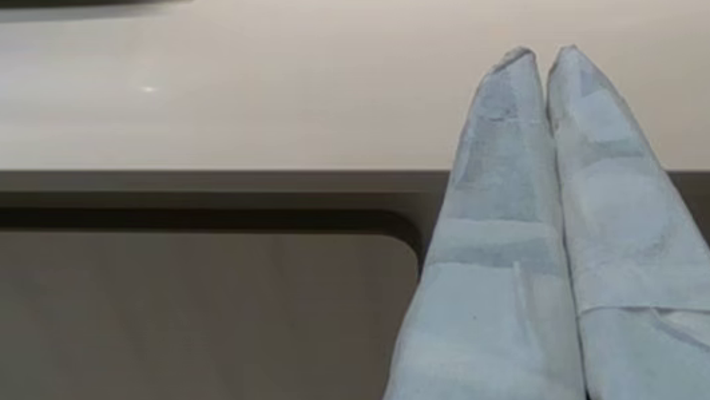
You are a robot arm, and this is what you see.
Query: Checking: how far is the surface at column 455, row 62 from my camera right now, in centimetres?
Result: around 44.6 cm
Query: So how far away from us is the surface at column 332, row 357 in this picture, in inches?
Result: around 19.2 in
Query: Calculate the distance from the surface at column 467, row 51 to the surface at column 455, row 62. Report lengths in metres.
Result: around 0.011 m
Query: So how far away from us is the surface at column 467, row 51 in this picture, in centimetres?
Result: around 45.1 cm
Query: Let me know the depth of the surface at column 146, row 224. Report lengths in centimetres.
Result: around 43.0 cm
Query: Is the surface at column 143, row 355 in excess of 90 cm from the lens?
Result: no
